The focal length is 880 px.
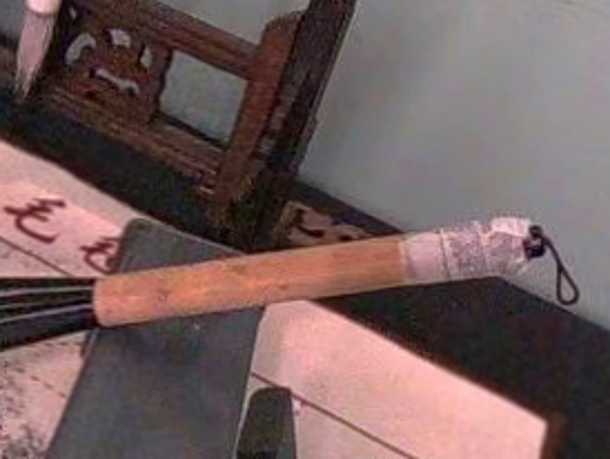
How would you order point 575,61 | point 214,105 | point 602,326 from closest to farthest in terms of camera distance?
1. point 575,61
2. point 602,326
3. point 214,105

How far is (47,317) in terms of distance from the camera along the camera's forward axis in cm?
23.6

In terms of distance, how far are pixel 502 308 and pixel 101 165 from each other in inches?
7.89

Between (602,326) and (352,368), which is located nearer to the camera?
(352,368)

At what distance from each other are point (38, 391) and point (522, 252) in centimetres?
17.3

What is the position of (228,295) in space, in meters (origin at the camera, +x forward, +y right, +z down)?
(0.231, -0.019, 0.016)

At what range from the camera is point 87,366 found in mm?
239

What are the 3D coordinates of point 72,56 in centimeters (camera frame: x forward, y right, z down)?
(35.3, -9.0, -6.8)

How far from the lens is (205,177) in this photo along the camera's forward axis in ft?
1.124

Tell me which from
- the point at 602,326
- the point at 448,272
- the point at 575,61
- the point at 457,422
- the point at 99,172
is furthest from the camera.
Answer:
the point at 602,326

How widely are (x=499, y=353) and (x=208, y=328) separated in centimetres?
17.7

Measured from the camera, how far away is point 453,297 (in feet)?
1.375

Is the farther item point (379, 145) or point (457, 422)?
point (379, 145)

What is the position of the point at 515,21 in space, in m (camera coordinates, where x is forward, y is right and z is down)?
(0.391, 0.097, -0.096)

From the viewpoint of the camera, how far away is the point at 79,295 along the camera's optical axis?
238 mm

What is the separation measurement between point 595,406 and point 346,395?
0.390 ft

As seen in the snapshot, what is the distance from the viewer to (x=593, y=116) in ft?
1.298

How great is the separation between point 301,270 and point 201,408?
0.046 metres

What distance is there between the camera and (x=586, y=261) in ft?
1.408

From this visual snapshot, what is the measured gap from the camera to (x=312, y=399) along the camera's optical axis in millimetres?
337

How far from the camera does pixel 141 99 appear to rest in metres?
0.344

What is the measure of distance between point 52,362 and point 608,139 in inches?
10.07

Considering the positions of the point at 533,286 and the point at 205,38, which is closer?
the point at 205,38
